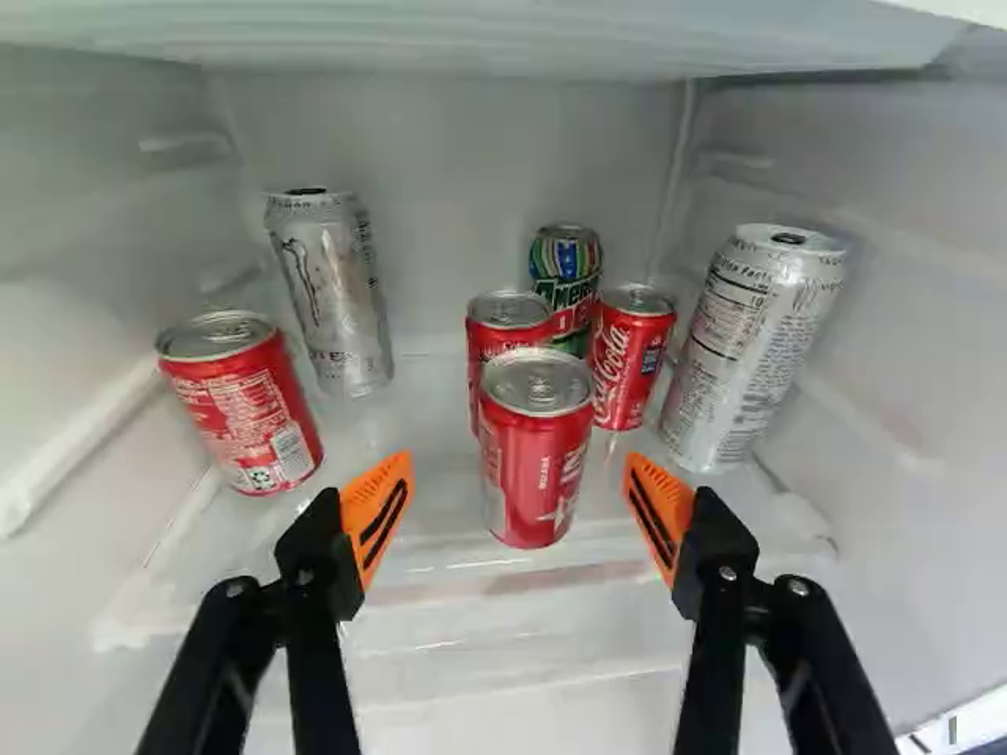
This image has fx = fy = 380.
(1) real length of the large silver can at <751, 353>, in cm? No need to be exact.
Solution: 16 cm, roughly.
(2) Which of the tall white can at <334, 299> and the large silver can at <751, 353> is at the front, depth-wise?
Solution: The large silver can is in front.
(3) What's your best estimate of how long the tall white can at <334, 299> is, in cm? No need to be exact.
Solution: around 15 cm
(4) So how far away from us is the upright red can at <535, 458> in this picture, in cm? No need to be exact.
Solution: Roughly 17 cm from the viewpoint.
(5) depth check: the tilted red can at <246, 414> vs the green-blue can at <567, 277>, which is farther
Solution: Looks like the green-blue can.
